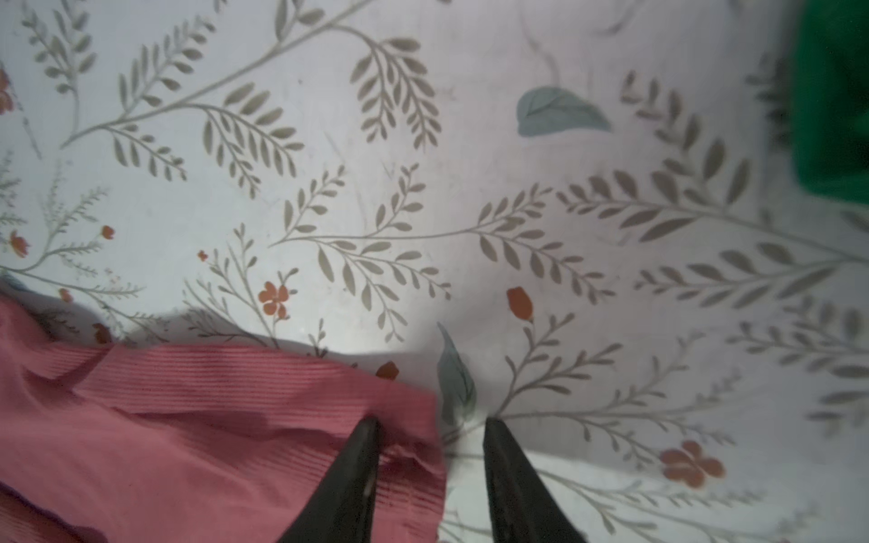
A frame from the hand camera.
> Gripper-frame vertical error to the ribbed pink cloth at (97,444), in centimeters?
down by 4.6
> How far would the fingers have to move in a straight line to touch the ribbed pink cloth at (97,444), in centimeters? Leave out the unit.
16.4
